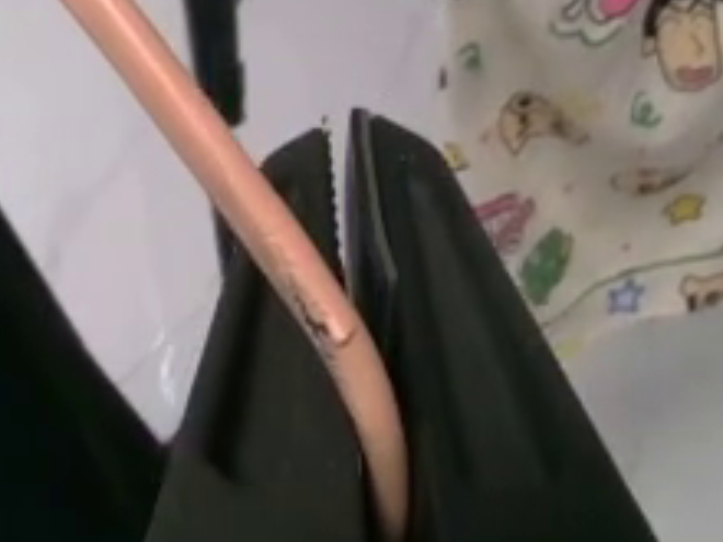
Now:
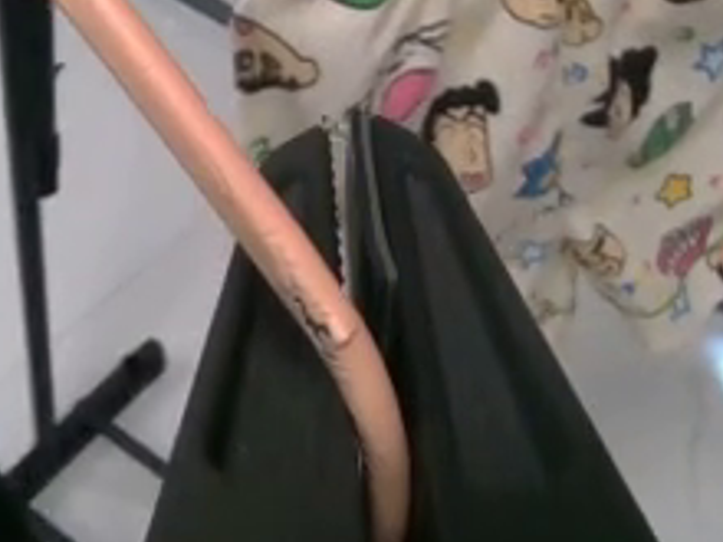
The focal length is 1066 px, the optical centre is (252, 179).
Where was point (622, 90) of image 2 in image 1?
out of view
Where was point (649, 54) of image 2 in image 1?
out of view
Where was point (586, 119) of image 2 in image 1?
out of view
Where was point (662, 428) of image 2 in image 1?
out of view
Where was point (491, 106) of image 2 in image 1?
out of view
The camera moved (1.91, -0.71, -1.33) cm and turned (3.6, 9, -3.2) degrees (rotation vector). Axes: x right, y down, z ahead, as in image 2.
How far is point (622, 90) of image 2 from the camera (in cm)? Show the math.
Match in image 1: out of view, so can't triangulate
Depth by eye: about 54.4 cm
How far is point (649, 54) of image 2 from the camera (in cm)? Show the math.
Match in image 1: out of view, so can't triangulate
Depth by eye: about 53.6 cm
